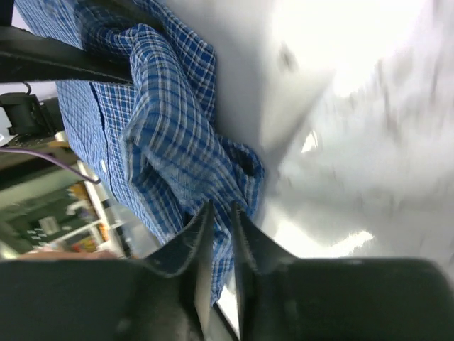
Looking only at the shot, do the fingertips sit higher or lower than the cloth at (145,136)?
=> lower
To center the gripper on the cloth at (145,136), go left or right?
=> left
